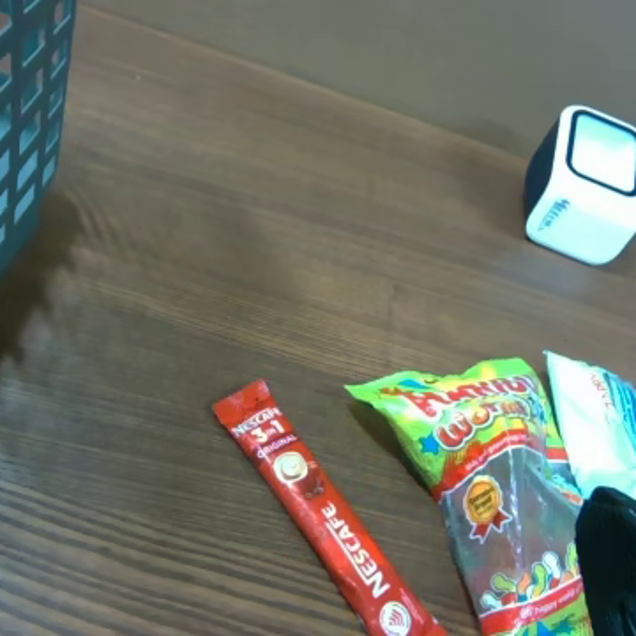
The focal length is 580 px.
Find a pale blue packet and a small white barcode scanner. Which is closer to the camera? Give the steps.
Pale blue packet: pixel (620, 458), depth ≈ 33.5 cm
Small white barcode scanner: pixel (589, 168), depth ≈ 49.6 cm
Comparison: 33.5 < 49.6
Closer to the camera: pale blue packet
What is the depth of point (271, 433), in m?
0.306
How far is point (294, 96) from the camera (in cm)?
58.5
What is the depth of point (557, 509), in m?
0.287
